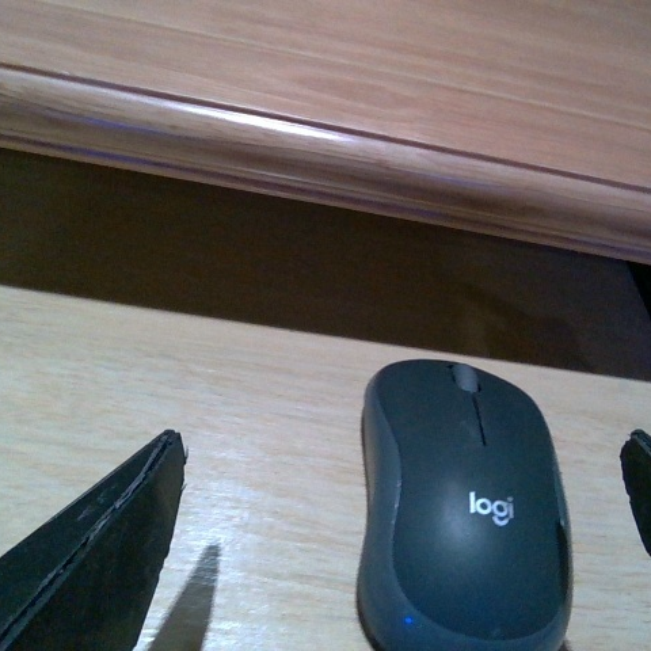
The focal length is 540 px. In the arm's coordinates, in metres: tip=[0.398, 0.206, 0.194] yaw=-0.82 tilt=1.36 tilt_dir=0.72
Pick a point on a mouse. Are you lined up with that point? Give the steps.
Mouse: pixel (467, 509)
Going straight down, the gripper lands at: (356, 566)
Gap right in the picture: about 0.024 m
Gap up in the picture: about 0.008 m
Picture right, in the arm's axes = (cos(yaw), sin(yaw)) = (cos(-0.82), sin(-0.82)) = (0.682, -0.731)
Picture up, in the arm's axes = (-sin(yaw), cos(yaw)) = (0.731, 0.682)
Move = gap right * picture right + gap up * picture up = 0.024 * (0.682, -0.731) + 0.008 * (0.731, 0.682) = (0.022, -0.012) m
New position = tip + move = (0.398, 0.206) + (0.022, -0.012) = (0.420, 0.194) m
Distance to move = sqrt(0.022^2 + (-0.012)^2) = 0.025 m
Lined up (within 0.02 m)? 0.025 >= 0.02, so no
